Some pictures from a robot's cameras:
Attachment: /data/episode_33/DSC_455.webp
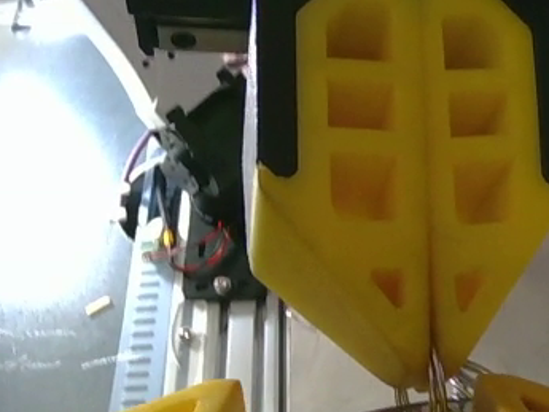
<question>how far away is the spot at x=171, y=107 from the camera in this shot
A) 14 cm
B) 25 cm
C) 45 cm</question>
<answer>C</answer>
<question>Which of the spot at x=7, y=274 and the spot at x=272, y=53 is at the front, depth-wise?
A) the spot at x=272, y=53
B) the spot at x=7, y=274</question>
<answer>A</answer>
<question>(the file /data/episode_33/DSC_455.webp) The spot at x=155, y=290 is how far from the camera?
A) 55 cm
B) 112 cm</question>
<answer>A</answer>
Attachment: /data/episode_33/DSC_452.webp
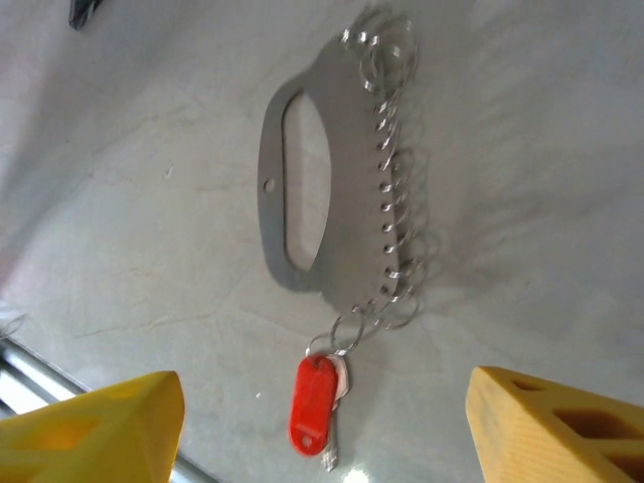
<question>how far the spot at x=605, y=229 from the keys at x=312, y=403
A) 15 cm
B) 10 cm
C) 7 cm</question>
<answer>A</answer>
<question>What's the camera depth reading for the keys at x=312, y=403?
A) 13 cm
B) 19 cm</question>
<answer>B</answer>
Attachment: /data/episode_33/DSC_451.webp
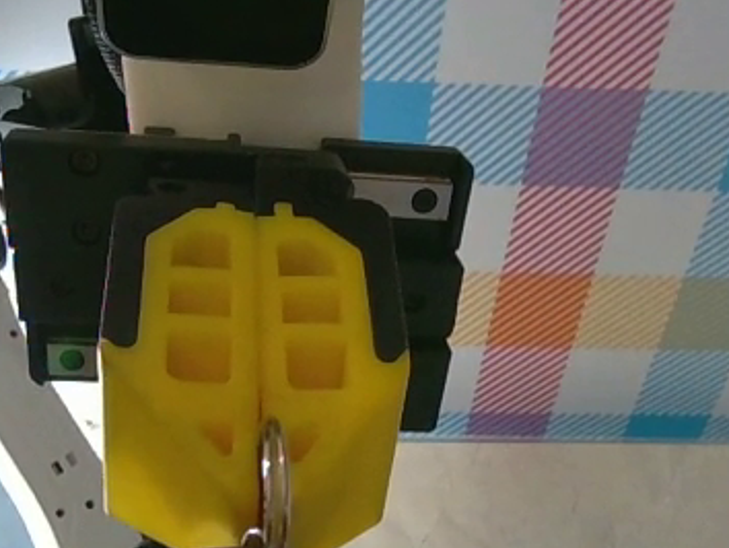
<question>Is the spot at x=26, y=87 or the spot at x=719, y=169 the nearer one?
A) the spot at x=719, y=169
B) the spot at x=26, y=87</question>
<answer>B</answer>
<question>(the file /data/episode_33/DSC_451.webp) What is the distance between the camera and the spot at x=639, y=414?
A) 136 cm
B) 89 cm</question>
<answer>B</answer>
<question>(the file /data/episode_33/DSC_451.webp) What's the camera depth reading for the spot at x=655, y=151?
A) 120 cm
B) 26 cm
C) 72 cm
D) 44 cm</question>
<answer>C</answer>
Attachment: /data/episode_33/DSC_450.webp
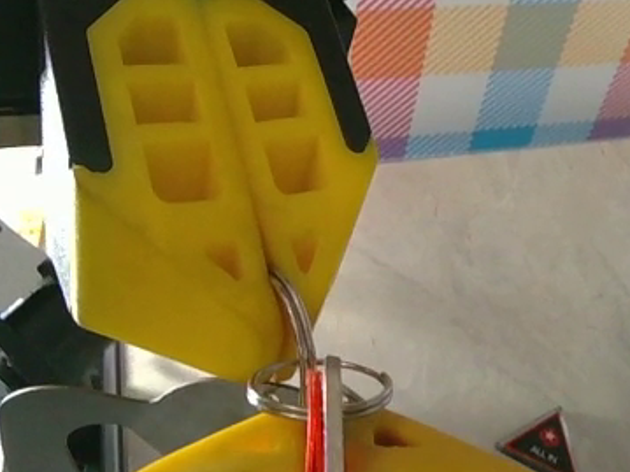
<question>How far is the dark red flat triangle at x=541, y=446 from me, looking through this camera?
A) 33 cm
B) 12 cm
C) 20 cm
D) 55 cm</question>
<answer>D</answer>
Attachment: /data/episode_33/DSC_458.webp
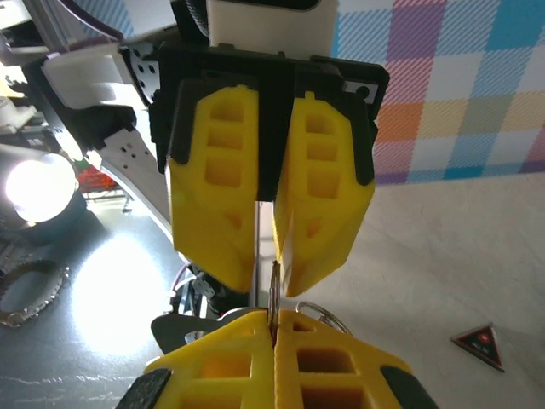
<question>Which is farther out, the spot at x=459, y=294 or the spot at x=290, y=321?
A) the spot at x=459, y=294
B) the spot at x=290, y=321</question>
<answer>A</answer>
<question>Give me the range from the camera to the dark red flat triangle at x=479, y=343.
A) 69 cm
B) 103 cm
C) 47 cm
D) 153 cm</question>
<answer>C</answer>
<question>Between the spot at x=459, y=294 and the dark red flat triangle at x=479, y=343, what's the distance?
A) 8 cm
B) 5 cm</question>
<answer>A</answer>
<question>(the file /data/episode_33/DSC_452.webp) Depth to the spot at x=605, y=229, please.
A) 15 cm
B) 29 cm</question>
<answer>A</answer>
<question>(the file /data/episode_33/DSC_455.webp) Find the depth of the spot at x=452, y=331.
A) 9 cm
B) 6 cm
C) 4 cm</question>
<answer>A</answer>
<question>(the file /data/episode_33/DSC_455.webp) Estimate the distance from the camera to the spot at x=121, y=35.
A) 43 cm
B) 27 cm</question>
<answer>A</answer>
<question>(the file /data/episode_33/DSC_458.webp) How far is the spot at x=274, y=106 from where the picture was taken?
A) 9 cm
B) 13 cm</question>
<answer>B</answer>
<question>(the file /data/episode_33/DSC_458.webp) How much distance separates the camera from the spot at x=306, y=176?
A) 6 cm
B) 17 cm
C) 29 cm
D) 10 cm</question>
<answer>D</answer>
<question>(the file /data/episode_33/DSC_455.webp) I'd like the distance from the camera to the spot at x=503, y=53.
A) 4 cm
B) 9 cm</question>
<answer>B</answer>
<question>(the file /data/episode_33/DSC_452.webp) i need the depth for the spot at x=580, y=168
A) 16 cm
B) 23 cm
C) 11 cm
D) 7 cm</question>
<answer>A</answer>
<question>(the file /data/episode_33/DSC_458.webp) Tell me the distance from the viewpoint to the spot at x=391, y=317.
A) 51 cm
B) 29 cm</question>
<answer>A</answer>
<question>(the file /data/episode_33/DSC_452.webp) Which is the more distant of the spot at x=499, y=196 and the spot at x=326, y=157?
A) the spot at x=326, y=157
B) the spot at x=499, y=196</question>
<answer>A</answer>
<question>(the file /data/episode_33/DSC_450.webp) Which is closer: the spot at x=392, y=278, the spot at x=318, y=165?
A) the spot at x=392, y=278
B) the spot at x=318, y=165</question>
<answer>B</answer>
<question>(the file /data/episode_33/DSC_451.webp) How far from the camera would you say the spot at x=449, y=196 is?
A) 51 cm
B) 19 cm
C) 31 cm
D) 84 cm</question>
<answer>B</answer>
